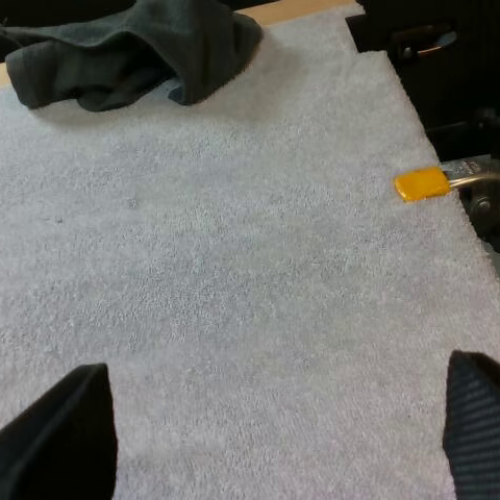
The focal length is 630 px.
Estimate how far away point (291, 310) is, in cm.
41.4
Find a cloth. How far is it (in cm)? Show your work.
Location: (105, 61)
Opposite edges: (6, 64), (256, 44)
Size in pixels = sqrt((256 - 6)^2 + (64 - 44)^2) = 251 px
Real size: about 23.8 cm
Distance = focal length * real size / size in pixels = 630 * 23.8 / 251 = 59.7 cm
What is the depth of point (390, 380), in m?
0.367
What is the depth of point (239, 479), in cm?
34.1
